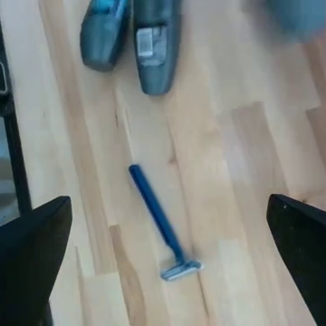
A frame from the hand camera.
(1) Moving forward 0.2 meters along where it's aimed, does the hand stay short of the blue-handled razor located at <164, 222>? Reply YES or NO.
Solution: NO
